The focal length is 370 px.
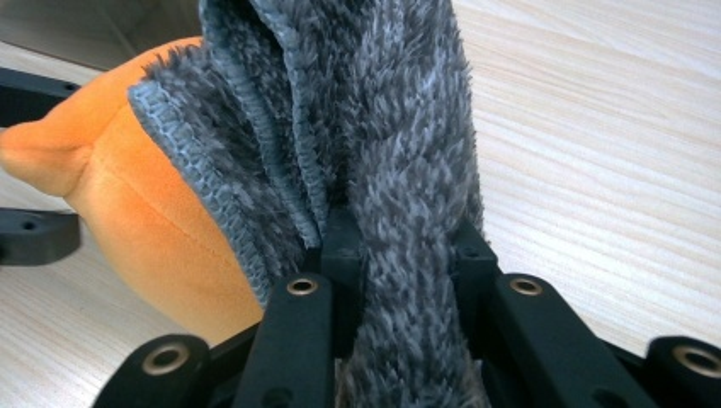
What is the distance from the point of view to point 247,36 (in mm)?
82

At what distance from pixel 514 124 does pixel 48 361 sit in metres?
0.29

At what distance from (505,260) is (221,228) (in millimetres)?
159

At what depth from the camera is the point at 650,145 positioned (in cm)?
23.3

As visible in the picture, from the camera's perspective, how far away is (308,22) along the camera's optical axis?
3.15 inches

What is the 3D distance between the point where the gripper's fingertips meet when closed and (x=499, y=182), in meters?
0.13

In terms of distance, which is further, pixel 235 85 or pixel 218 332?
pixel 218 332

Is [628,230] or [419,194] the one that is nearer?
[419,194]

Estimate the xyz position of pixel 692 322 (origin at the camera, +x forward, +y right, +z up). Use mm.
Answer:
(182, 165, -59)

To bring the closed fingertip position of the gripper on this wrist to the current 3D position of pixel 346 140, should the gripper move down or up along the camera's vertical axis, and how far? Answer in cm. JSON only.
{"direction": "up", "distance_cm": 2.2}

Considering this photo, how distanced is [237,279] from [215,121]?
4.9 centimetres

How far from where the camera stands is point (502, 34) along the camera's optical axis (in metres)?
0.28

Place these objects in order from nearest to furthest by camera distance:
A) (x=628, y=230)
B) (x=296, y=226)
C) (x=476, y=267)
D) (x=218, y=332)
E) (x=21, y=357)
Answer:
(x=476, y=267) → (x=296, y=226) → (x=218, y=332) → (x=21, y=357) → (x=628, y=230)

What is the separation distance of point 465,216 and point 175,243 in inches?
3.11

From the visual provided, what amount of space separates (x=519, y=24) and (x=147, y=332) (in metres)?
0.33

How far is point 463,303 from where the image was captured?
75mm

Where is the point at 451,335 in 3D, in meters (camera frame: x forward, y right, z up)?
(0.071, 0.018, -0.025)

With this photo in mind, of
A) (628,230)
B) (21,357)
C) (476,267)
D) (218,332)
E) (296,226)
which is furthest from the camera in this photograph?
(628,230)

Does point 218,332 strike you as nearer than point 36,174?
No

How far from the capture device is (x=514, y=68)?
26.4cm

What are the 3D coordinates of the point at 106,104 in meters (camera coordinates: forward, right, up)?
(0.112, -0.078, 0.030)

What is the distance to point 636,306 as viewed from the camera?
186mm

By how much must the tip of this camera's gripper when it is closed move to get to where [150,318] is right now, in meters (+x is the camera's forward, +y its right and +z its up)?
(0.073, -0.114, -0.051)

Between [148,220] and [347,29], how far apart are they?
7.4 cm

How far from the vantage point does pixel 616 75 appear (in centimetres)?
26.1

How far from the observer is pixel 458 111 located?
0.268 ft

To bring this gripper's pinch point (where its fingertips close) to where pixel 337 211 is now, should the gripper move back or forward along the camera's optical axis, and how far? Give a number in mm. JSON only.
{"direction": "back", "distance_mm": 20}
